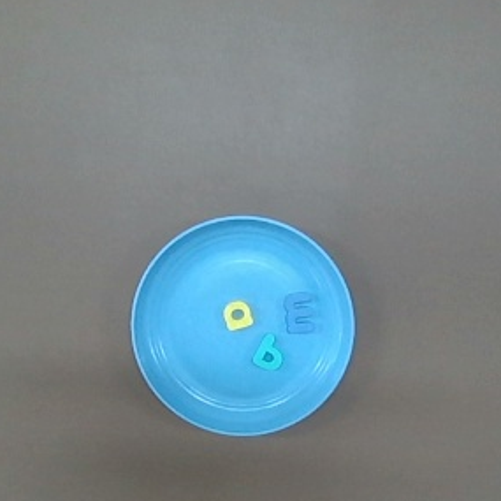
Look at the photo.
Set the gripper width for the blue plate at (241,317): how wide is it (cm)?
19.6

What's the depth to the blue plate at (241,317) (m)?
0.617

